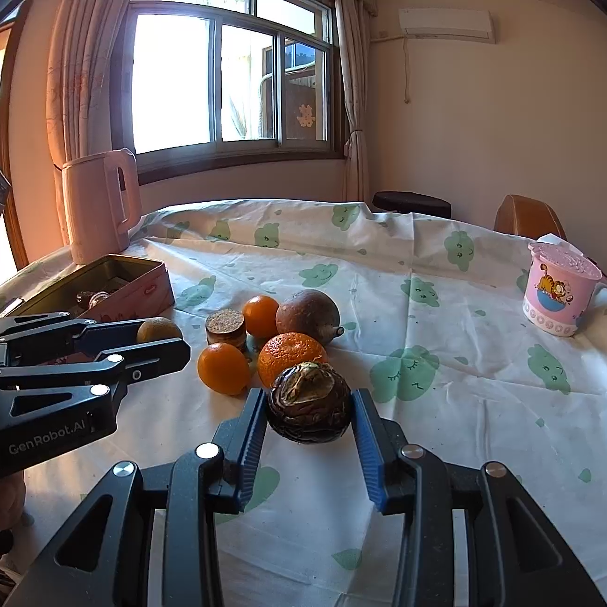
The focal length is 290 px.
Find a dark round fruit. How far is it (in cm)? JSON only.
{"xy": [309, 407], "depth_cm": 10.7}
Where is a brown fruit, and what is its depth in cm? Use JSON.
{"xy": [309, 313], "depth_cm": 20.8}
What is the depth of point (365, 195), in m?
2.25
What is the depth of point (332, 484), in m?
0.14
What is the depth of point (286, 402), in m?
0.11
